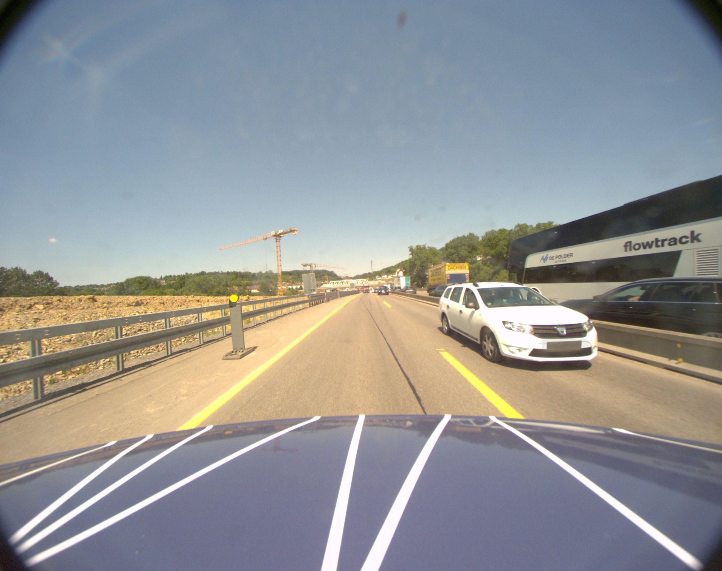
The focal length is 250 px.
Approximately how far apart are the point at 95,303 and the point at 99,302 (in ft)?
1.12

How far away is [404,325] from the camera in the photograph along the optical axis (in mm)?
10205

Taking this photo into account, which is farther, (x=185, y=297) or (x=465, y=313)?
(x=185, y=297)

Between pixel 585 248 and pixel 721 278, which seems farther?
pixel 585 248

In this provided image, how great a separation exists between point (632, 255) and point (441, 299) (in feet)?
20.6

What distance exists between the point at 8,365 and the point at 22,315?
9.16 ft

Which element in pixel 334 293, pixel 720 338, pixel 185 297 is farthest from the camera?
pixel 334 293

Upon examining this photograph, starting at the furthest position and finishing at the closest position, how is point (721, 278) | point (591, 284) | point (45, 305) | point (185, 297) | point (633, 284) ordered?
point (185, 297), point (45, 305), point (591, 284), point (633, 284), point (721, 278)

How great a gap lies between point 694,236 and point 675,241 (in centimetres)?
40

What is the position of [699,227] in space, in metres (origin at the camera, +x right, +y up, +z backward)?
(8.63, 1.56, -6.50)

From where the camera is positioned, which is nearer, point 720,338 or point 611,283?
point 720,338

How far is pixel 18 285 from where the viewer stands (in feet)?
195

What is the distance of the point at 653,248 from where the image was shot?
24.2 feet

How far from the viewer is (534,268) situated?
12754 mm

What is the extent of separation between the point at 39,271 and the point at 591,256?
104046 millimetres

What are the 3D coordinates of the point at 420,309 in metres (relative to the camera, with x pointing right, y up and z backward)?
(3.78, -1.35, -16.50)

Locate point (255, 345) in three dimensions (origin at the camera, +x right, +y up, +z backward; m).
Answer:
(-3.35, -1.76, -7.92)

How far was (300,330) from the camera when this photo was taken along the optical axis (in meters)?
10.2

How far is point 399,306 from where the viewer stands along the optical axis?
19.0 m

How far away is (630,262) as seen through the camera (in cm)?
826

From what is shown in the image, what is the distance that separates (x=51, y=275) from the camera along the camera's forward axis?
63847mm

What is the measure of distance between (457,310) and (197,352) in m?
7.45

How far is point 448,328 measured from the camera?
705 centimetres
